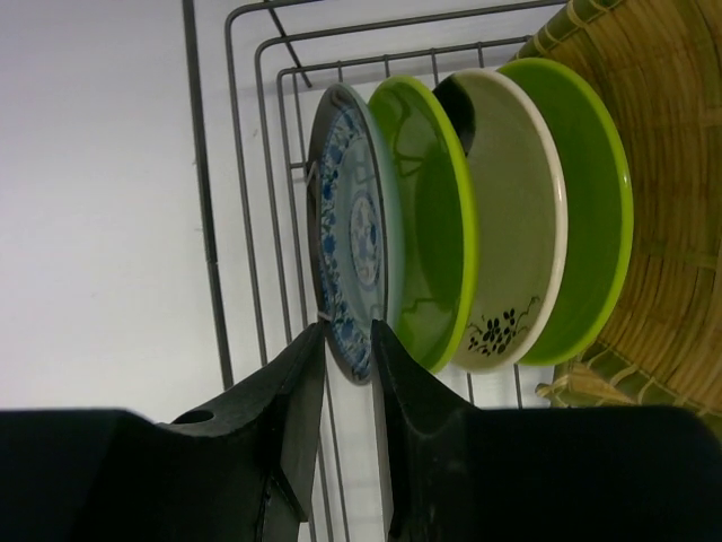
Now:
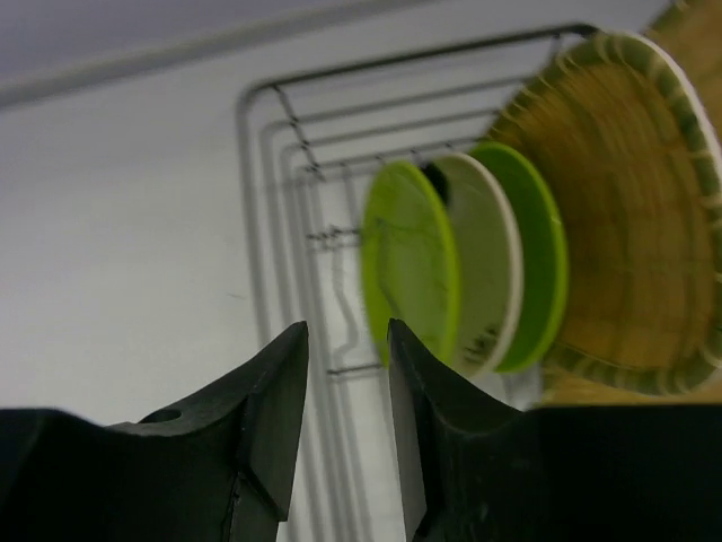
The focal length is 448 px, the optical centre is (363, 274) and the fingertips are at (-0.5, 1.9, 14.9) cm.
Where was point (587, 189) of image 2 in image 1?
[673, 142]
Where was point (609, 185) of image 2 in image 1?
[708, 143]
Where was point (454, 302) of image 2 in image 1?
[469, 277]
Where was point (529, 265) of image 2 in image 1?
[575, 235]
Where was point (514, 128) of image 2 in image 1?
[581, 37]
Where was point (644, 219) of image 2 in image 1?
out of view
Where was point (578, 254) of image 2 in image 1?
[641, 230]
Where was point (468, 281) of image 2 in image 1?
[489, 255]
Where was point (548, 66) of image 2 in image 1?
out of view
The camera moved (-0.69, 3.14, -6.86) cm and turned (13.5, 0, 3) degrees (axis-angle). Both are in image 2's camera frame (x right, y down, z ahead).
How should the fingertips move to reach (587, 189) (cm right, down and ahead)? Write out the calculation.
In image 1: (673, 142)
Lens distortion: small
Corrected for the turn = (673, 142) rotated by (-13.5, 0, -3) degrees = (655, 236)
Parallax in x = 655 - 587 = 68 px
Pixels from centre = 655 - 363 = 292 px
Depth = (focal length · move right - pixels from centre · move ahead) / parallax = (448 · (-0.69) - 292 · (-6.86)) / 68 = (-309.12 - (-2003.12)) / 68 = 1694 / 68 = 24.9 cm
Right of the camera ≈ 12.6 cm
Down from the camera ≈ -4.8 cm
From the fingertips = (right, down, depth) - fingertips = (12.6, -4.8, 24.9) - (-0.5, 1.9, 14.9) = (13.1, -6.7, 10.0) cm
Would the fingertips close on that exact spot? no
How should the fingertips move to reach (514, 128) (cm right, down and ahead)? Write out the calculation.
In image 1: (581, 37)
Lens distortion: small
Corrected for the turn = (581, 37) rotated by (-13.5, 0, -3) degrees = (552, 149)
Parallax in x = 552 - 514 = 38 px
Pixels from centre = 552 - 363 = 189 px
Depth = (focal length · move right - pixels from centre · move ahead) / parallax = (448 · (-0.69) - 189 · (-6.86)) / 38 = (-309.12 - (-1296.54)) / 38 = 987.42 / 38 = 26.0 cm
Right of the camera = (x - centre x) · depth / focal length = (514 - 363) · 26.0 / 448 = 8.8 cm
Down from the camera = (y - centre y) · depth / focal length = (128 - 274) · 26.0 / 448 = -8.5 cm
From the fingertips = (right, down, depth) - fingertips = (8.8, -8.5, 26.0) - (-0.5, 1.9, 14.9) = (9.3, -10.4, 11.1) cm
Would the fingertips close on that exact spot? no
